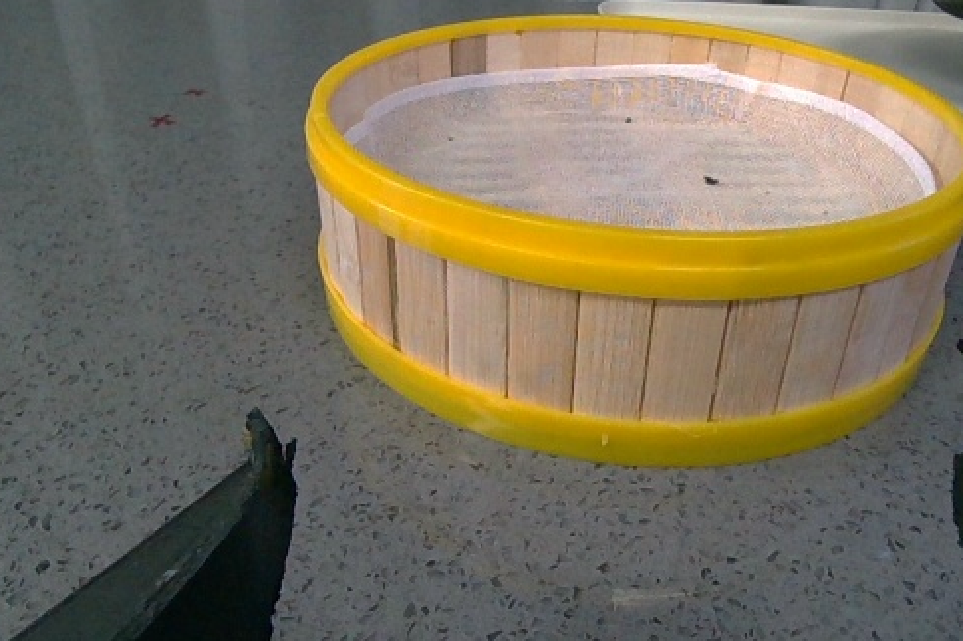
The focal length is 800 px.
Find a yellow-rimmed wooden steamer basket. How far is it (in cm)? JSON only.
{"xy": [622, 344], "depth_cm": 19.0}
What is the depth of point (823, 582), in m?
0.178
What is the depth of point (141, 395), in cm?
22.3
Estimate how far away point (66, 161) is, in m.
0.360
